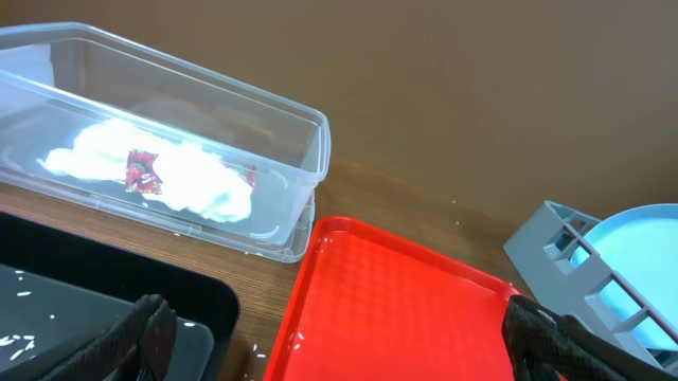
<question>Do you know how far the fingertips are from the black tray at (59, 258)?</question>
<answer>24.6 cm</answer>
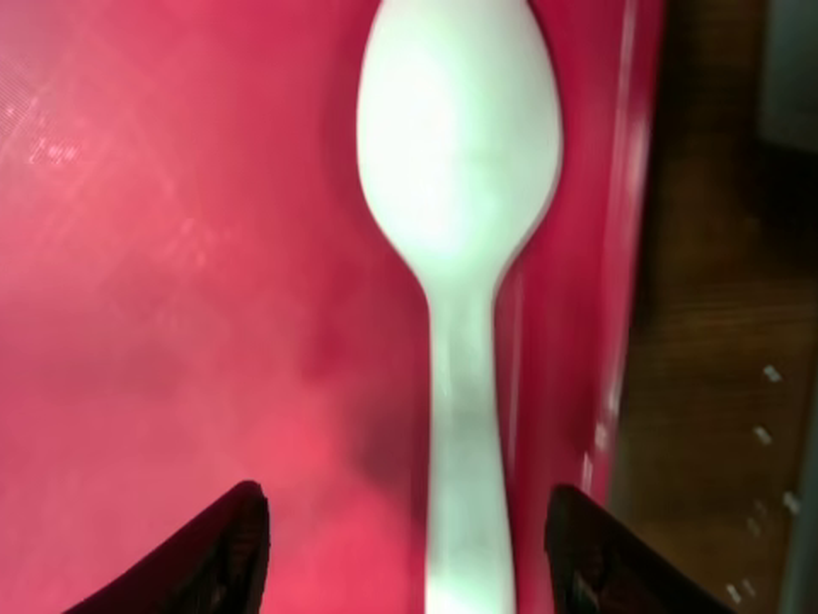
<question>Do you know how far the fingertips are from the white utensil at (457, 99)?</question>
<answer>6.9 cm</answer>
